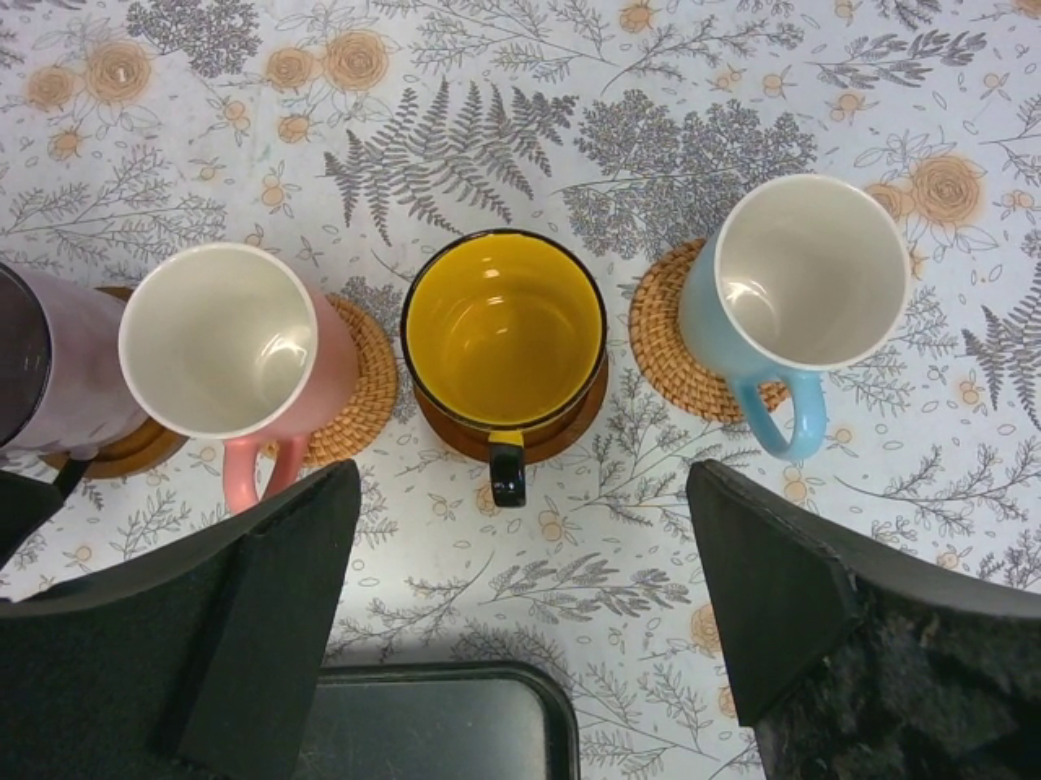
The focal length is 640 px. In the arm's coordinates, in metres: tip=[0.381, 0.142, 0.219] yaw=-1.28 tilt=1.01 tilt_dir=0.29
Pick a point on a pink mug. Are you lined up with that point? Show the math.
Pink mug: at (236, 353)
Going straight down, the gripper lands at: (533, 481)
Gap right in the picture ≈ -0.154 m
Gap up in the picture ≈ 0.067 m
Picture right, in the arm's axes = (cos(yaw), sin(yaw)) = (cos(-1.28), sin(-1.28)) = (0.287, -0.958)
Picture up, in the arm's axes = (-sin(yaw), cos(yaw)) = (0.958, 0.287)
Move = gap right · picture right + gap up · picture up = -0.154 · (0.287, -0.958) + 0.067 · (0.958, 0.287) = (0.020, 0.167) m
Goal = tip + move = (0.381, 0.142) + (0.020, 0.167) = (0.401, 0.309) m
Distance to move = √(0.020² + 0.167²) = 0.168 m
Lined up (within 0.02 m)? 0.168 ≥ 0.02, so no
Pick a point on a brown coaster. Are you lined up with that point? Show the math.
Brown coaster: at (688, 385)
Going straight down, the gripper lands at: (533, 481)
Gap right in the picture ≈ 0.088 m
Gap up in the picture ≈ 0.053 m
Picture right, in the arm's axes = (cos(yaw), sin(yaw)) = (cos(-1.28), sin(-1.28)) = (0.287, -0.958)
Picture up, in the arm's axes = (-sin(yaw), cos(yaw)) = (0.958, 0.287)
Move = gap right · picture right + gap up · picture up = 0.088 · (0.287, -0.958) + 0.053 · (0.958, 0.287) = (0.076, -0.069) m
Goal = tip + move = (0.381, 0.142) + (0.076, -0.069) = (0.457, 0.073) m
Distance to move = √(0.076² + (-0.069)²) = 0.103 m
Lined up (within 0.02 m)? 0.103 ≥ 0.02, so no
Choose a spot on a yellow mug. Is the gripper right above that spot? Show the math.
Yellow mug: at (505, 317)
Going straight down, the gripper lands at: (533, 481)
Gap right in the picture ≈ -0.015 m
Gap up in the picture ≈ 0.091 m
Picture right, in the arm's axes = (cos(yaw), sin(yaw)) = (cos(-1.28), sin(-1.28)) = (0.287, -0.958)
Picture up, in the arm's axes = (-sin(yaw), cos(yaw)) = (0.958, 0.287)
Move = gap right · picture right + gap up · picture up = -0.015 · (0.287, -0.958) + 0.091 · (0.958, 0.287) = (0.083, 0.040) m
Goal = tip + move = (0.381, 0.142) + (0.083, 0.040) = (0.464, 0.182) m
Distance to move = √(0.083² + 0.040²) = 0.092 m
Lined up (within 0.02 m)? 0.092 ≥ 0.02, so no
